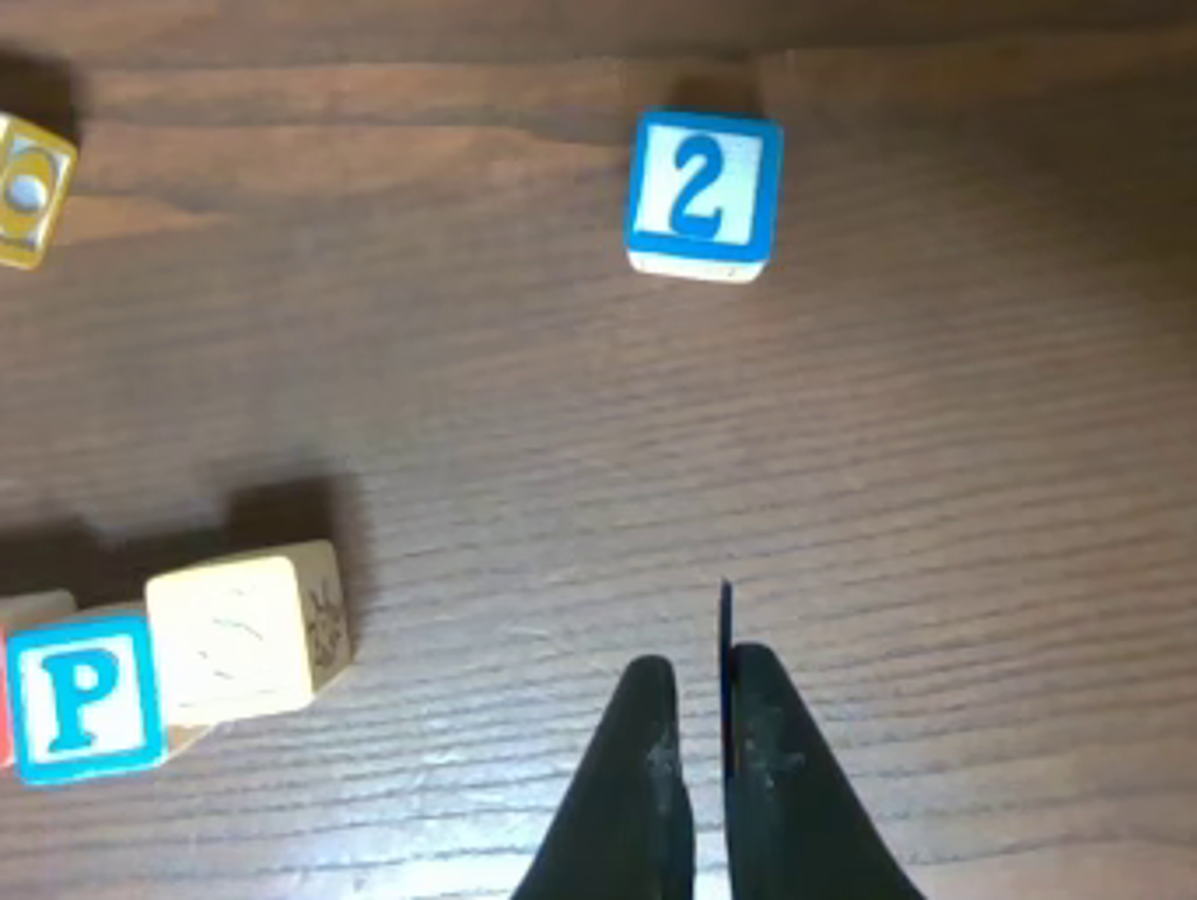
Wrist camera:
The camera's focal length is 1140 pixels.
Taking x to grow rightward, would the offset dx = x_centre - x_object for the yellow-faced cube at (246, 611) be positive or negative? Format: JSON
Answer:
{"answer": "positive"}
Could the gripper sweep through the whole right half of the photo and hit the yellow-faced cube at (246, 611)? Format: JSON
Answer:
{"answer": "no"}
